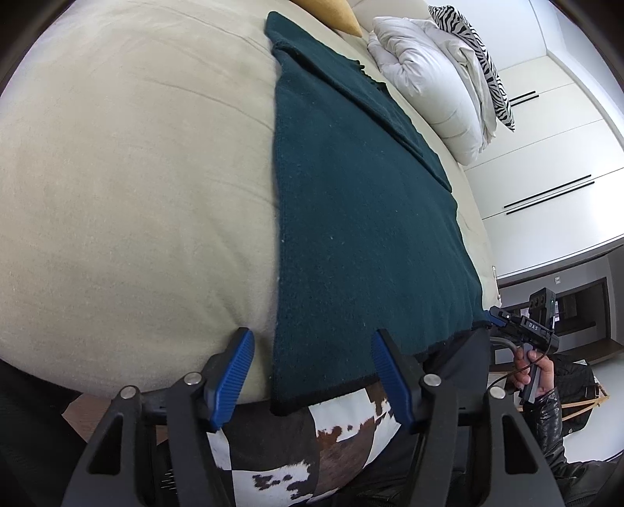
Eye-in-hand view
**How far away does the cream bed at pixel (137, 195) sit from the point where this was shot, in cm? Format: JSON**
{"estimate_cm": 7.0}

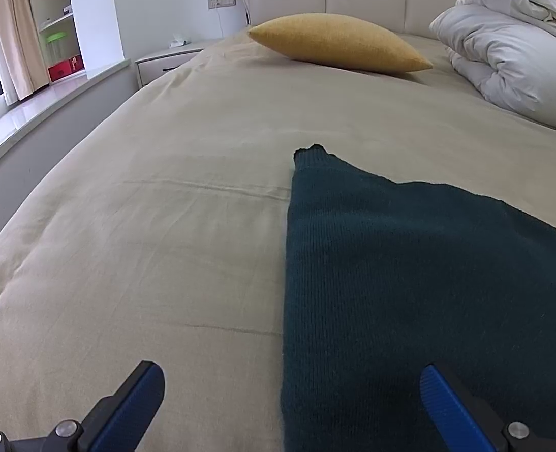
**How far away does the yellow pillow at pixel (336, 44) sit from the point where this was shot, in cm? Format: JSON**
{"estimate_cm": 56.2}

